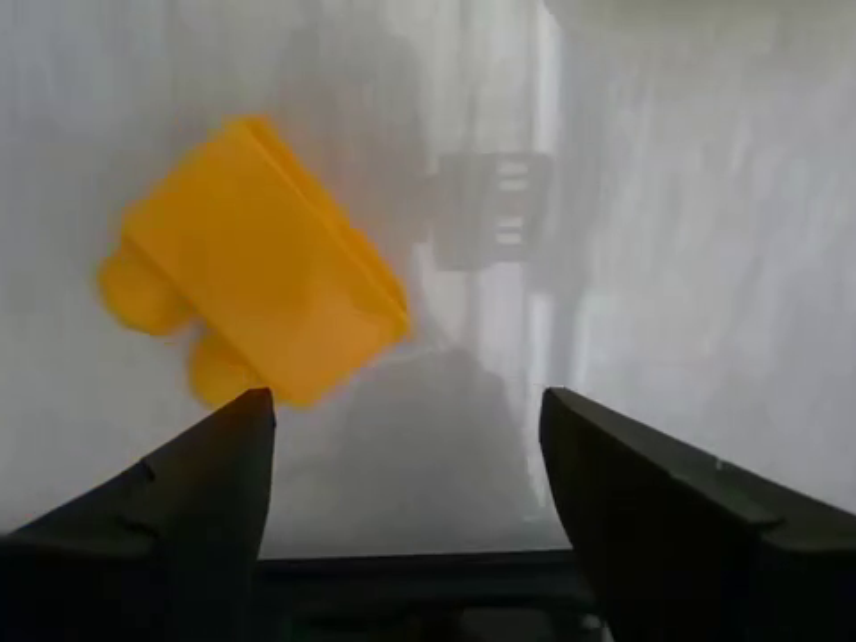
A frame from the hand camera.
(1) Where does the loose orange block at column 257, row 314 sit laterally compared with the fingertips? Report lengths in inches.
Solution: Left by 1.3in.
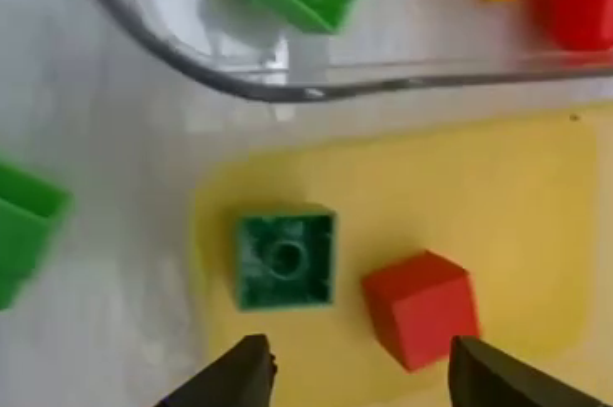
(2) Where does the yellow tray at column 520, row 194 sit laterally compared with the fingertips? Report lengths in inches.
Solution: Right by 3.2in.
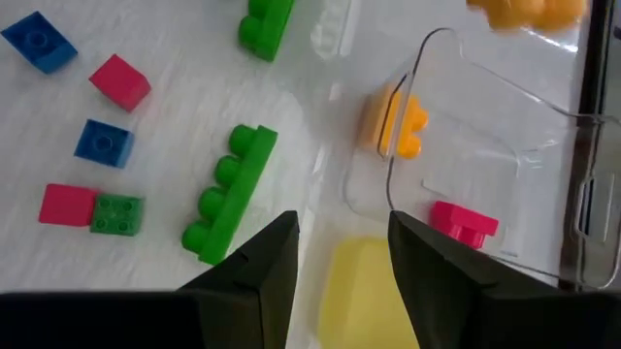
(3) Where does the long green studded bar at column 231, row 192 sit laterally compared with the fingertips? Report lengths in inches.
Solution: Left by 3.1in.
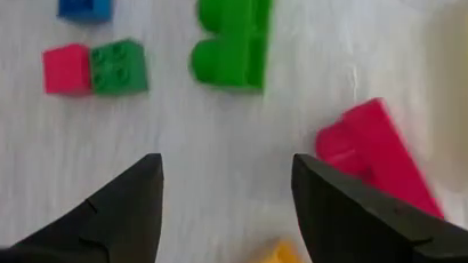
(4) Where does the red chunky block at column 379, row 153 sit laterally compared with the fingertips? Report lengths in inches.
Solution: Right by 3.2in.
